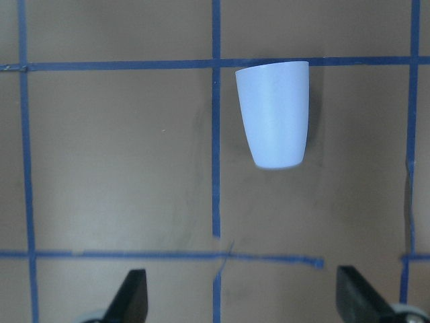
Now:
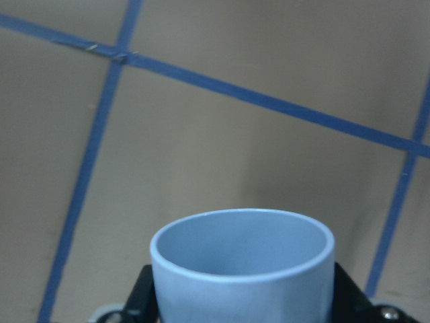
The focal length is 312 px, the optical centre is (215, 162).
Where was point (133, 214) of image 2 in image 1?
[60, 157]
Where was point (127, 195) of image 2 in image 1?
[53, 147]
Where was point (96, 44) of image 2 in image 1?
[8, 65]
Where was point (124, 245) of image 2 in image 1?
[61, 176]
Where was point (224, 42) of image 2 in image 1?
[78, 38]
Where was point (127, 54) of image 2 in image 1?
[26, 65]
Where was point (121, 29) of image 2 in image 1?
[18, 52]
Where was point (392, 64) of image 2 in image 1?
[184, 15]
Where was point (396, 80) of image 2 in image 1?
[191, 24]
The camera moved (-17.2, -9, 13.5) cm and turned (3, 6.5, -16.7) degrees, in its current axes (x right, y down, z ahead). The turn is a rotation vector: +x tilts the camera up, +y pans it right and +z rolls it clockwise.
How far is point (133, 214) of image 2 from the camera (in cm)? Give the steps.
Match in image 1: (60, 157)
Lens distortion: small
Corrected for the turn = (60, 157) rotated by (-3, -6.5, 16.7) degrees = (20, 121)
Disparity in x = 20 - 133 = -113 px
Pixels from centre = 20 - 215 = -195 px
Depth = (focal length * move right - pixels from centre * move ahead) / disparity = (312 * (-17.2) - (-195) * 13.5) / (-113) = (-5366.4 - (-2632.5)) / (-113) = -2733.9 / (-113) = 24.2 cm
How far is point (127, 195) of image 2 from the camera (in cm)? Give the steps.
Match in image 1: (53, 147)
Lens distortion: small
Corrected for the turn = (53, 147) rotated by (-3, -6.5, 16.7) degrees = (16, 109)
Disparity in x = 16 - 127 = -111 px
Pixels from centre = 16 - 215 = -199 px
Depth = (focal length * move right - pixels from centre * move ahead) / disparity = (312 * (-17.2) - (-199) * 13.5) / (-111) = (-5366.4 - (-2686.5)) / (-111) = -2679.9 / (-111) = 24.1 cm
